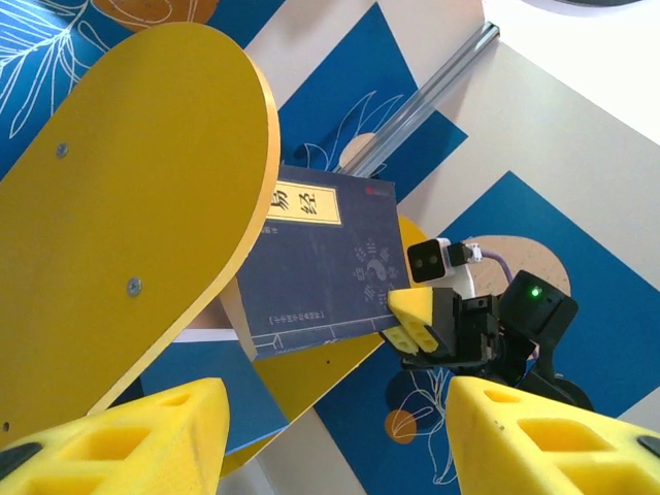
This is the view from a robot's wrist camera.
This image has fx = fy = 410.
Checking: how far is pixel (238, 400) from my camera right now? Report lengths in millimeters. Leave out the unit.
646
Can you measure pixel (238, 400) to pixel (585, 196)? Report lengths in millimeters. Leave out the unit.
689
Pixel (474, 233) closer than 500 millimeters to the lens?
No
Which is farther away in this picture, pixel (264, 136) or pixel (142, 86)?
pixel (142, 86)
how far between pixel (264, 136) and pixel (474, 233)
Report lengths in millimeters. Leave out the unit.
652
Which sits closer to the camera, pixel (337, 327) or pixel (585, 196), in this frame?
pixel (337, 327)
Depth to pixel (149, 223), please. Report lengths in millimeters. Leave out the unit.
234
